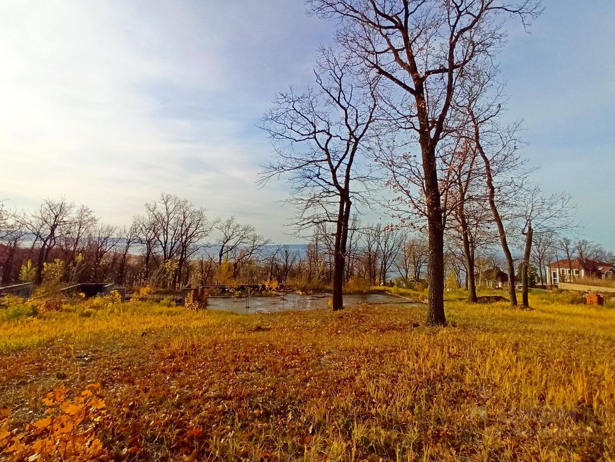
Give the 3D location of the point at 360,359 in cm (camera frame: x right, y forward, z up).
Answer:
(88, 567, -213)

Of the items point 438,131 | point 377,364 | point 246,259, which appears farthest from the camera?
point 246,259

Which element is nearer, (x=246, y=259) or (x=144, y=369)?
(x=144, y=369)

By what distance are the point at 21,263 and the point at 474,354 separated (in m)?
37.0

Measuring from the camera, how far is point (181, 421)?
361 centimetres

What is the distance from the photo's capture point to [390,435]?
3.42 m

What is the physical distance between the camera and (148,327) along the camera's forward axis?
9755 millimetres

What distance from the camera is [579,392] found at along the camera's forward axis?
4.09m

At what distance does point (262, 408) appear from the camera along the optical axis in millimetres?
3956

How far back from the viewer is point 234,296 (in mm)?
19554

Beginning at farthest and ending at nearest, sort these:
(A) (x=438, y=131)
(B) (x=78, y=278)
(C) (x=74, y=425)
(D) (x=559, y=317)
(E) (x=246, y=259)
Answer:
(E) (x=246, y=259) > (B) (x=78, y=278) > (D) (x=559, y=317) > (A) (x=438, y=131) > (C) (x=74, y=425)

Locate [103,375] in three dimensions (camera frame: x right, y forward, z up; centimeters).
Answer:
(-308, 513, -219)

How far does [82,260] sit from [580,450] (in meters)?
34.1

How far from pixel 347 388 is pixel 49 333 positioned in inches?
320

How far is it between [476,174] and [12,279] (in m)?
34.0

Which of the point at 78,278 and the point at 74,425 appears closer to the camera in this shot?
the point at 74,425

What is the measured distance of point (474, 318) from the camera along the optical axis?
11.3 m

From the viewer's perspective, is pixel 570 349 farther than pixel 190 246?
No

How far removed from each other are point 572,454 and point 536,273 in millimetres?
47976

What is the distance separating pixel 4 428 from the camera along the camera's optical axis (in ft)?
10.3

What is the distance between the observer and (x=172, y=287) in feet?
85.4

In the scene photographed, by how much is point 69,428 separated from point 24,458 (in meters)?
0.45

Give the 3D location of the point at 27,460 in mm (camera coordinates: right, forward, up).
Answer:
(-2389, 2908, -1958)
